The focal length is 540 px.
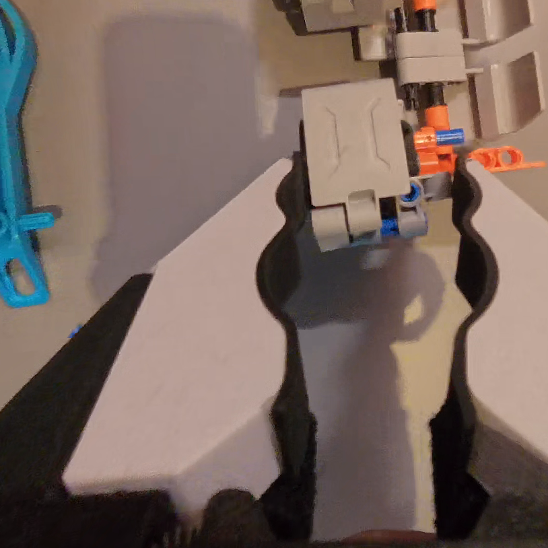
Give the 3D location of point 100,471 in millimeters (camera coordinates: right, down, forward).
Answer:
(-19, 22, 71)

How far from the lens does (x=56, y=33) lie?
0.594 feet

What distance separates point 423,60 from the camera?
0.15 m

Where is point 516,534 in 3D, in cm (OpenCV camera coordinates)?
(2.6, 2.7, 5.6)

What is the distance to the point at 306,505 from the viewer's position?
0.643ft

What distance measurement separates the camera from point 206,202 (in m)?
0.19

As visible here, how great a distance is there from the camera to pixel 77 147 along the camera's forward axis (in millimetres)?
185

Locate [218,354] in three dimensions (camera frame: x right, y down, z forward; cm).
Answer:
(-0.7, 1.1, 8.2)

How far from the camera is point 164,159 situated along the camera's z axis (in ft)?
0.61

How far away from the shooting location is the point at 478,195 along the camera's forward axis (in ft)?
0.35

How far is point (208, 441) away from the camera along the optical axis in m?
0.07

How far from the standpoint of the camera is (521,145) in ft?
0.60
